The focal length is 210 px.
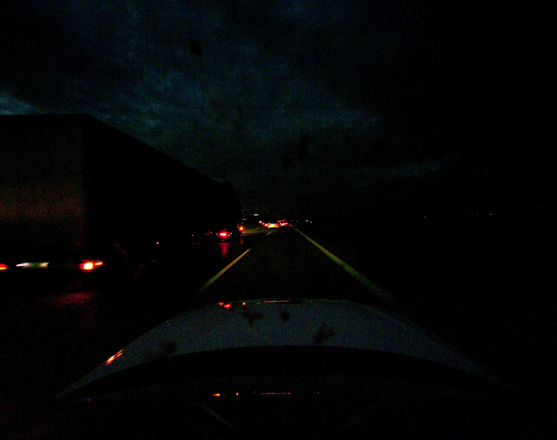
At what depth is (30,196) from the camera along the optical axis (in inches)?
141

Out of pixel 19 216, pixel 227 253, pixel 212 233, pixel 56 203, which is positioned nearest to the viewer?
pixel 19 216

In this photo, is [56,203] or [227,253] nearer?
[56,203]

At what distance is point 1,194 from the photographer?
10.6 ft

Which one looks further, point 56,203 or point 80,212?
point 80,212

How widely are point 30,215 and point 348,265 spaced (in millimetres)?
7355

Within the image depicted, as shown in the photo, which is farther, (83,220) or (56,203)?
(83,220)

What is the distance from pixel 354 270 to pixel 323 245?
19.2ft

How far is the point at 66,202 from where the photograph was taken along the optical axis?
13.7ft

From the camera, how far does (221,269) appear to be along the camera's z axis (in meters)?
6.46

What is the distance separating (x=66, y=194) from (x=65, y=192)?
48 millimetres

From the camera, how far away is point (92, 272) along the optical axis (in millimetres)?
4753

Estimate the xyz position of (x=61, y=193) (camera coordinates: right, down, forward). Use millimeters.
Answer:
(-4337, -501, 4096)

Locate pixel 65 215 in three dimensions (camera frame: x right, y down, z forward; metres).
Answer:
(-4.31, -0.07, 4.13)

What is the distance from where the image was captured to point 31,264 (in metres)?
3.54

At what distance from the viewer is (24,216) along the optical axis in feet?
11.5

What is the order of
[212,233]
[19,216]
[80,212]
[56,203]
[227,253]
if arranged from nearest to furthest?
1. [19,216]
2. [56,203]
3. [80,212]
4. [227,253]
5. [212,233]

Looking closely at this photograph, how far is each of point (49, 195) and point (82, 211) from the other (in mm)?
684

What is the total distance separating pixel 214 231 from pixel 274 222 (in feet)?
69.2

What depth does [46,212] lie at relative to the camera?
3807mm

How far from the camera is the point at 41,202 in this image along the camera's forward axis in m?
3.75

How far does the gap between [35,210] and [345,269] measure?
6.92 m

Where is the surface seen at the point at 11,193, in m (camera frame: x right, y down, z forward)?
(-4.31, -0.39, 3.31)
